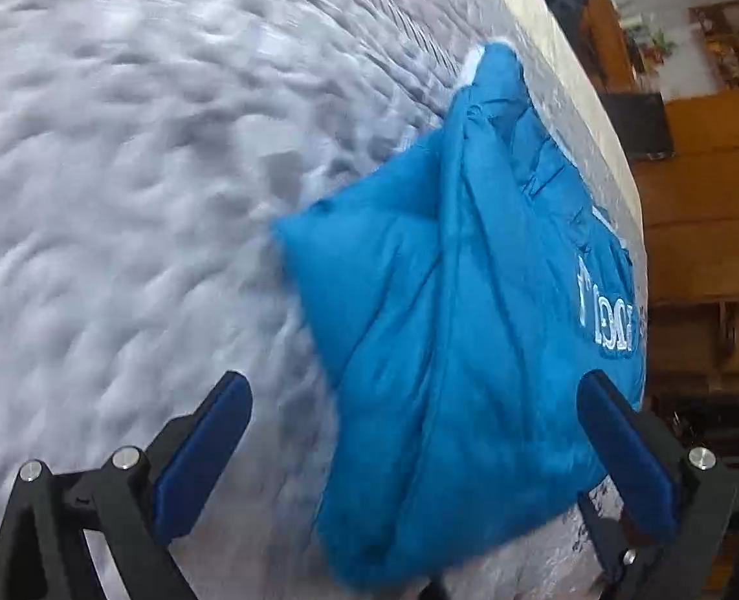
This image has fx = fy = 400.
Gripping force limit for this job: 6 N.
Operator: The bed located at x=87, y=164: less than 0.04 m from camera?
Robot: No.
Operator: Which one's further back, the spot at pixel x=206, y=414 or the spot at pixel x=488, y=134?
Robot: The spot at pixel x=488, y=134.
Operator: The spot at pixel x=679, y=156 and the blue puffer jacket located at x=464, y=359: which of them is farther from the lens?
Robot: The spot at pixel x=679, y=156.
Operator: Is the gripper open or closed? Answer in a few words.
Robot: The gripper is open.
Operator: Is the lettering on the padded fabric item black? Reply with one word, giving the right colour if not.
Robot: White
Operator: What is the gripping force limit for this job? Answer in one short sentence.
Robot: The gripping force limit is 6 N.
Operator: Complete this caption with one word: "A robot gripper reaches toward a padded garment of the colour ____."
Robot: Blue
